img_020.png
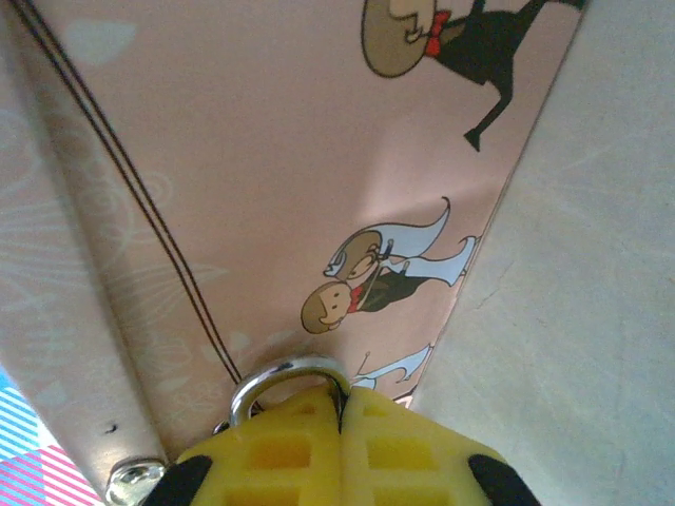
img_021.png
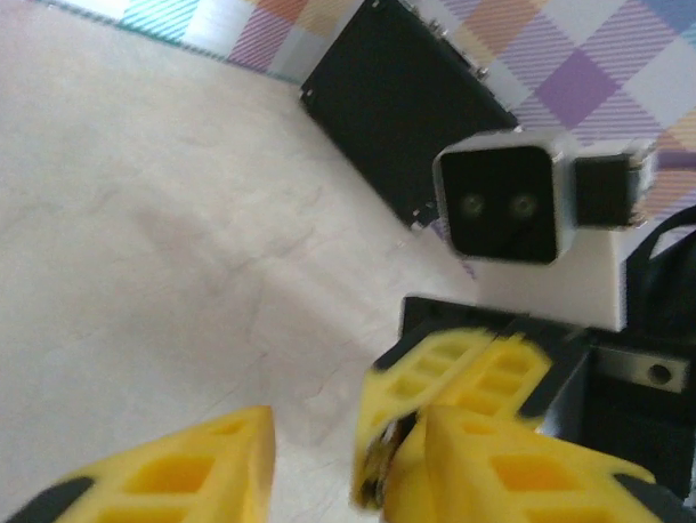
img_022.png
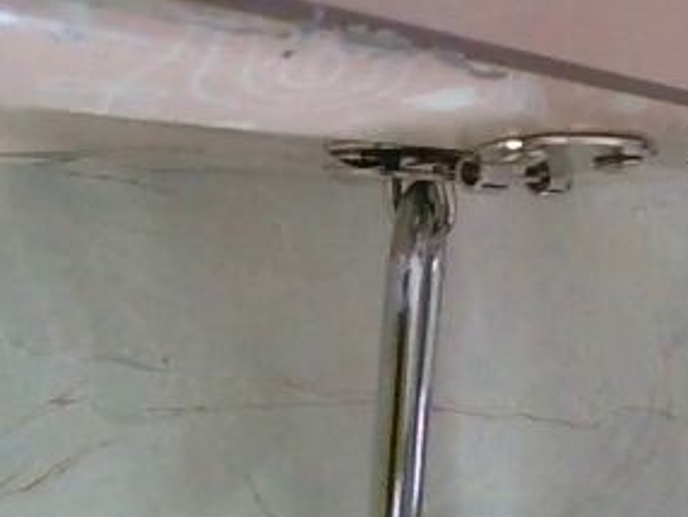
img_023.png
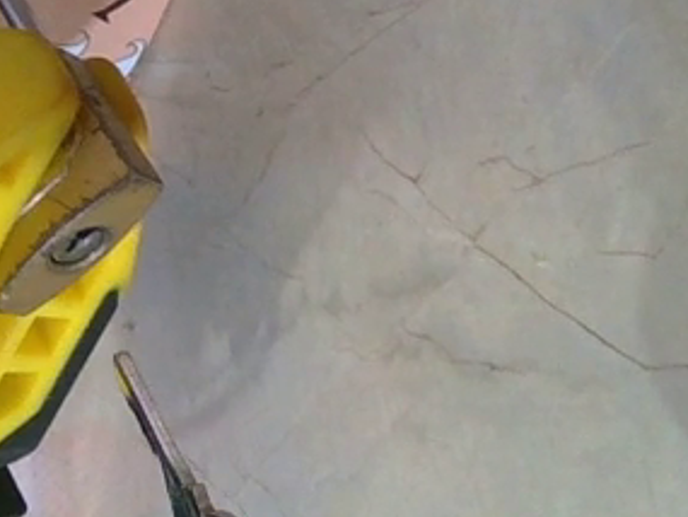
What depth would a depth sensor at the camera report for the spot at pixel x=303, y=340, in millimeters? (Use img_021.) roughly 384 millimeters
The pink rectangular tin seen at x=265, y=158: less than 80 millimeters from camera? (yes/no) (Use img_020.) yes
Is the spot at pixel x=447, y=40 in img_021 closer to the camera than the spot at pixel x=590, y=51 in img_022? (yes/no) no
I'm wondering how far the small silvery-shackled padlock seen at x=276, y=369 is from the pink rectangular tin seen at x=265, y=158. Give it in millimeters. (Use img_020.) roughly 42 millimeters
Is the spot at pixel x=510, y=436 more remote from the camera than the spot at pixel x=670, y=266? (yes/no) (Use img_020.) yes
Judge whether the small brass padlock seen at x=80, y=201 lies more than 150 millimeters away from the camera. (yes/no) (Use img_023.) no
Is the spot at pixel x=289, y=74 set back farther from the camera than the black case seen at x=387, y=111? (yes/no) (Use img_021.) yes
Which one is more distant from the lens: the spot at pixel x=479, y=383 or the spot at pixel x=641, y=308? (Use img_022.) the spot at pixel x=641, y=308
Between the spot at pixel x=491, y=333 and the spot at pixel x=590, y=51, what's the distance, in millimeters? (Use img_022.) roughly 128 millimeters
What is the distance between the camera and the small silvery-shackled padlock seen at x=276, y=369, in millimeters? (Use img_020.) roughly 77 millimeters
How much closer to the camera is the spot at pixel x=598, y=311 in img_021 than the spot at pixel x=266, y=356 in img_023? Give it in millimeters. 28 millimeters
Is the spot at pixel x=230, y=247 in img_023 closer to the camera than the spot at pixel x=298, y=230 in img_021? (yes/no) yes
